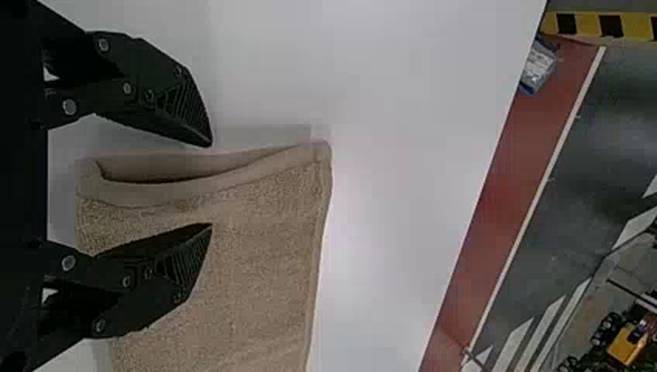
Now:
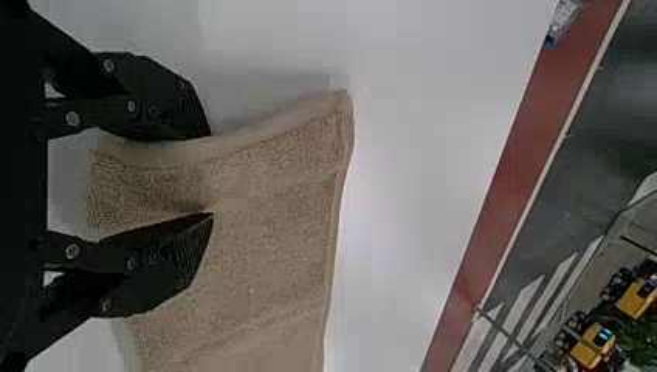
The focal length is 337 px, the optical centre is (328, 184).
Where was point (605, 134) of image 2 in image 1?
[585, 178]
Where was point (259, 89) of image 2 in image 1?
[248, 139]
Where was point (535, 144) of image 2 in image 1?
[519, 186]
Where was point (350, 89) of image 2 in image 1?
[330, 140]
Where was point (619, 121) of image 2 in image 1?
[598, 167]
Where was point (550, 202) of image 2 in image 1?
[536, 243]
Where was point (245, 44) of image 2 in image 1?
[238, 101]
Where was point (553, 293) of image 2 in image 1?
[543, 337]
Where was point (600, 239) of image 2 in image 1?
[587, 282]
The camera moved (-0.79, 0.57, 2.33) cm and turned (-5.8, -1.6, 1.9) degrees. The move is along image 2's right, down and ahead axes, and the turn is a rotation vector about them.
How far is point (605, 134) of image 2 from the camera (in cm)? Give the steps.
Match in image 1: (585, 178)
Lens distortion: small
Without the rotation = (585, 178) rotated by (5.8, 1.6, -1.9) degrees = (602, 134)
Disparity in x = 602 - 605 = -3 px, too small to triangulate
Estimated depth: about 312.3 cm
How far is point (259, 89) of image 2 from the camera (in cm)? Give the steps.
Match in image 1: (248, 139)
Lens distortion: small
Without the rotation = (248, 139) rotated by (5.8, 1.6, -1.9) degrees = (254, 107)
Disparity in y = 107 - 89 = 18 px
Pixels from centre = 107 - 184 = -77 px
Depth = (focal length * move down - pixels from centre * move ahead) / disparity = (337 * 0.57 - (-77) * 2.33) / 18 = (192.09 - (-179.41)) / 18 = 371.5 / 18 = 20.6 cm
